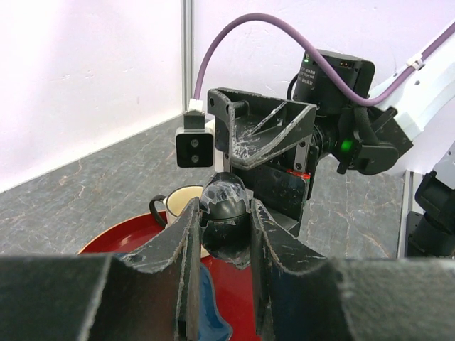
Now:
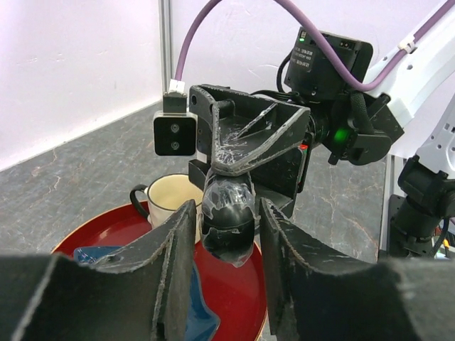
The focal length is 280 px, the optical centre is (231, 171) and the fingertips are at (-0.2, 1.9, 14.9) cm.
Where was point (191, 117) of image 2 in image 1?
[209, 133]
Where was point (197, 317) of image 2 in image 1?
[210, 326]
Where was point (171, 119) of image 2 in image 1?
[191, 135]
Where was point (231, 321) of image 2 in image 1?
[242, 331]
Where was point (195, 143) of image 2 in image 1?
[212, 156]
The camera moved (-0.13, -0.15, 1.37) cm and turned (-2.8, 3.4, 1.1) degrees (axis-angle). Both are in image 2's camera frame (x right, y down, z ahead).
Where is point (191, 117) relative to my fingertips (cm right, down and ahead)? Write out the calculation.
Match in image 1: (209, 133)
Lens distortion: small
Corrected for the turn = (209, 133) rotated by (2.8, -3.4, -1.1) degrees = (191, 119)
Parallax in y = 119 - 117 = 2 px, too small to triangulate
Depth ~ 26.6 cm
Right of the camera = (x - centre x) * depth / focal length = (191 - 231) * 26.6 / 280 = -3.8 cm
Down from the camera = (y - centre y) * depth / focal length = (117 - 171) * 26.6 / 280 = -5.1 cm
Offset = (right, down, depth) - fingertips = (-3.8, -5.1, 26.6) - (-0.2, 1.9, 14.9) = (-3.6, -7.0, 11.7) cm
Between the fingers? no
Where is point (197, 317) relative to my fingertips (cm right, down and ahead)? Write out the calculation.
Match in image 1: (210, 326)
Lens distortion: small
Corrected for the turn = (210, 326) rotated by (2.8, -3.4, -1.1) degrees = (197, 310)
Parallax in y = 310 - 317 = -7 px, too small to triangulate
Depth ~ 31.9 cm
Right of the camera ~ -4.0 cm
Down from the camera ~ 16.9 cm
Offset = (right, down, depth) - fingertips = (-4.0, 16.9, 31.9) - (-0.2, 1.9, 14.9) = (-3.8, 15.0, 17.0) cm
Between the fingers? no
